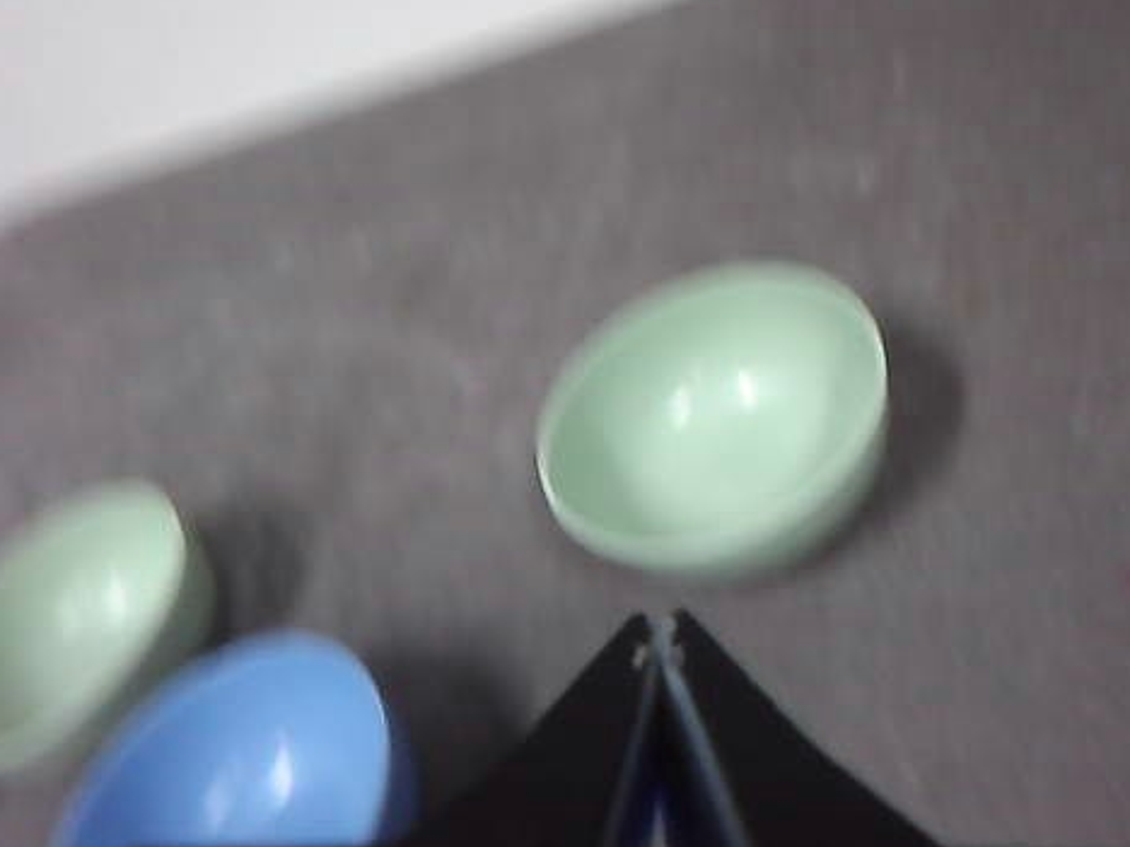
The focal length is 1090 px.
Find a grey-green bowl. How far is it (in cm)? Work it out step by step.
Pixel: (711, 418)
Edge pixels: (538, 448), (889, 398)
Size in the image = sqrt((889 - 538)^2 + (448 - 398)^2) = 355 px
Physical size ≈ 13.3 cm
Distance from the camera = focal length * physical size / size in the image = 1090 * 13.3 / 355 = 40.8 cm
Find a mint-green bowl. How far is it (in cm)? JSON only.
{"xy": [59, 621], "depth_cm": 52.8}
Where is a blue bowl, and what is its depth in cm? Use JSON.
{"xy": [237, 758], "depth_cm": 42.4}
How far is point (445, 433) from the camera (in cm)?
53.2
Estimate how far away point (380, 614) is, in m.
0.471
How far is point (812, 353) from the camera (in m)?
0.410
